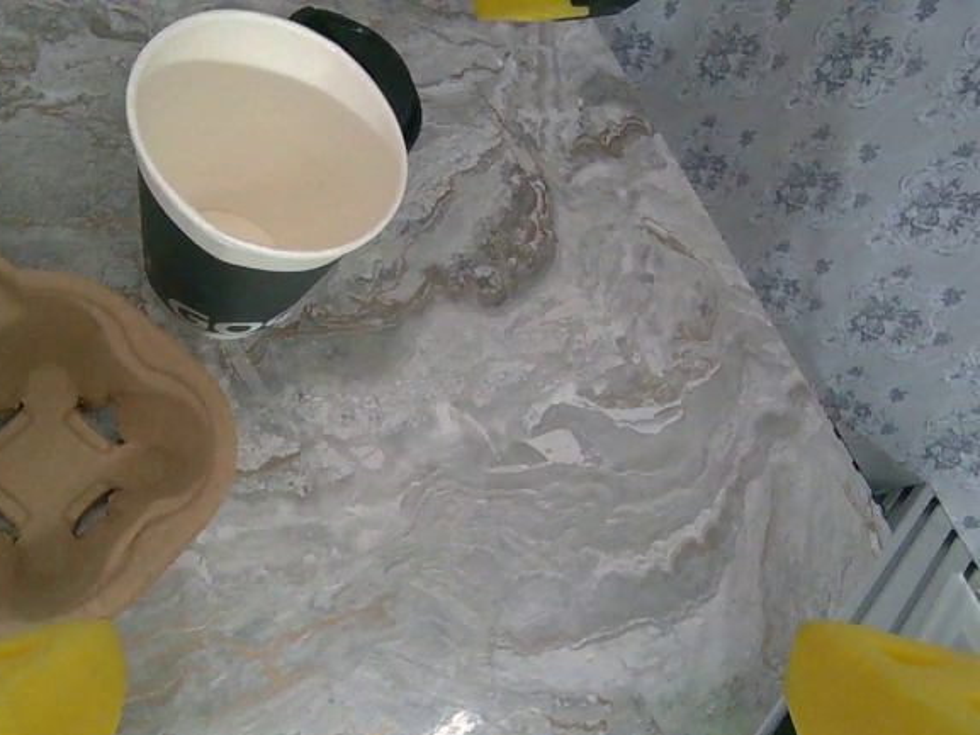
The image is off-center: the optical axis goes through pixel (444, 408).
In the camera's frame, with x forward, y right, z up, what is the (x, y, z) position of the brown moulded-pulp cup carrier in centimeters?
24.2, -13.9, -1.4
how far away is the dark-walled paper cup from the gripper's fingertips in x, y and z? use centimeters and camera axes x forward, y right, z up, measuring from the fingertips.
12.7, -7.3, 7.6
